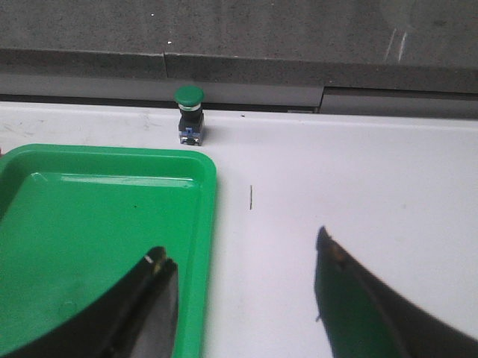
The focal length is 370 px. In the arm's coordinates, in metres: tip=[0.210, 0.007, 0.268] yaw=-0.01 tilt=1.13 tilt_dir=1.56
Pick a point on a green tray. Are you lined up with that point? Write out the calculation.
Green tray: pixel (85, 209)
Spot straight below the gripper: below the image
Offset right in the image ~ -0.183 m
Offset up in the image ~ 0.212 m
Image right, in the arm's axes = (cos(yaw), sin(yaw)) = (cos(-0.01), sin(-0.01)) = (1.000, -0.010)
Image up, in the arm's axes = (-sin(yaw), cos(yaw)) = (0.010, 1.000)
Move = offset right * image right + offset up * image up = -0.183 * (1.000, -0.010) + 0.212 * (0.010, 1.000) = (-0.181, 0.214) m
Goal = tip + move = (0.210, 0.007) + (-0.181, 0.214) = (0.029, 0.221) m
Distance to move = sqrt((-0.181)**2 + 0.214**2) = 0.280 m
Lined up (within 0.02 m)? 0.280 >= 0.02, so no
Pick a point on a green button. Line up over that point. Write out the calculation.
Green button: pixel (188, 96)
Spot straight below the gripper: below the image
Offset right in the image ~ -0.064 m
Offset up in the image ~ 0.334 m
Image right, in the arm's axes = (cos(yaw), sin(yaw)) = (cos(-0.01), sin(-0.01)) = (1.000, -0.010)
Image up, in the arm's axes = (-sin(yaw), cos(yaw)) = (0.010, 1.000)
Move = offset right * image right + offset up * image up = -0.064 * (1.000, -0.010) + 0.334 * (0.010, 1.000) = (-0.061, 0.335) m
Goal = tip + move = (0.210, 0.007) + (-0.061, 0.335) = (0.149, 0.342) m
Distance to move = sqrt((-0.061)**2 + 0.335**2) = 0.341 m
Lined up to begin with (within 0.02 m)? 0.341 >= 0.02, so no
